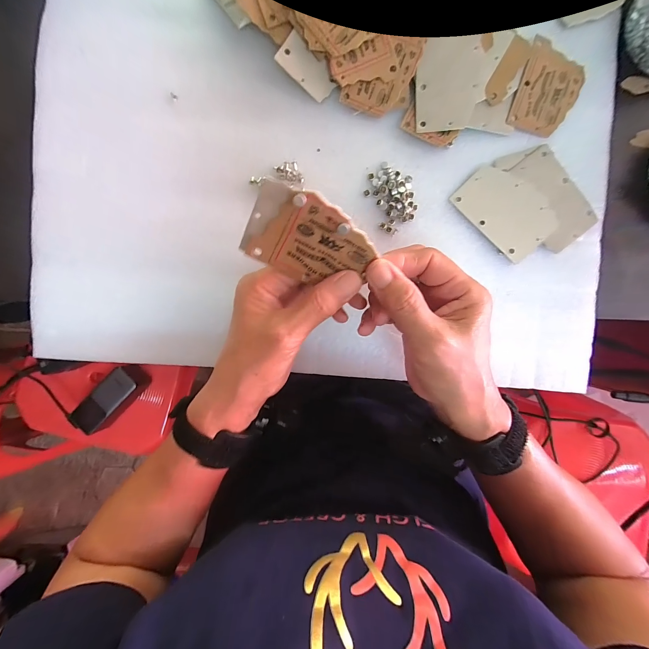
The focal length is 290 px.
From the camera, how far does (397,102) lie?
0.840 feet

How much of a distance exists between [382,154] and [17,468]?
1114 millimetres

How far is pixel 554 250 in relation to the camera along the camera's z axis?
0.257 metres

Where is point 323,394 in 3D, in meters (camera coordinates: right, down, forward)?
(-0.002, 0.089, 0.363)

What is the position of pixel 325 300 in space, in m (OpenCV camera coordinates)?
(0.001, -0.015, 0.185)

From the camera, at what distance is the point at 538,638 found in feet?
0.488

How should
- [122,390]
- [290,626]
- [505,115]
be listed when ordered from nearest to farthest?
[290,626]
[505,115]
[122,390]

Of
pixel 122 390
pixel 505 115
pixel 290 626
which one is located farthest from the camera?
pixel 122 390

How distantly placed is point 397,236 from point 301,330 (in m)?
0.141

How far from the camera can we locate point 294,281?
0.198 meters

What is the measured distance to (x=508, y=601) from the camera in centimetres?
16.4

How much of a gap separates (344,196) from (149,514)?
31.4 cm

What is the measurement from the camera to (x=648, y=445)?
1.739 ft

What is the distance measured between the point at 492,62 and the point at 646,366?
1.328 ft

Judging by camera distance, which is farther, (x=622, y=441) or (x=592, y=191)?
(x=622, y=441)

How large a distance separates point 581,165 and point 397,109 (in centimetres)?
18.3

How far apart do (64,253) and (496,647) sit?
16.63 inches

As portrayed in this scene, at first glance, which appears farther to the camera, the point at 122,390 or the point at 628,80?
the point at 122,390

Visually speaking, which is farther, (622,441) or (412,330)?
(622,441)

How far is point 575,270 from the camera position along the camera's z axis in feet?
0.848

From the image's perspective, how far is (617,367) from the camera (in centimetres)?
39.9

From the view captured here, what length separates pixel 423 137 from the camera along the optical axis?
0.258 metres

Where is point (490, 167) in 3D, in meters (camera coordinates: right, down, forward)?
(0.151, -0.143, 0.259)
